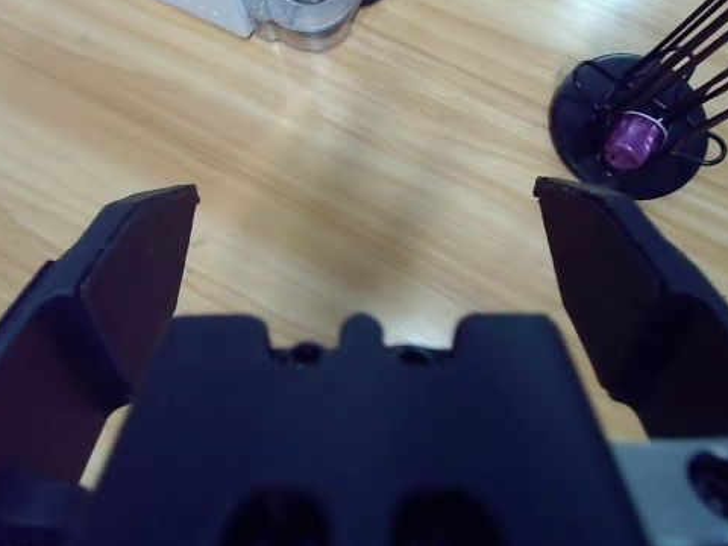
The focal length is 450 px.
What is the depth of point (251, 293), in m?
0.311
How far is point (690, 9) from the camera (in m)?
0.352
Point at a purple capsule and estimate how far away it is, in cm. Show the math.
Position in the image: (631, 138)
Edges: (620, 170), (647, 116)
Apparent size = √((647 - 620)² + (170 - 116)²) = 60 px
Real size ≈ 3.7 cm
Depth = focal length · real size / apparent size = 450 · 3.7 / 60 = 27.8 cm
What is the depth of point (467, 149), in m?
0.331
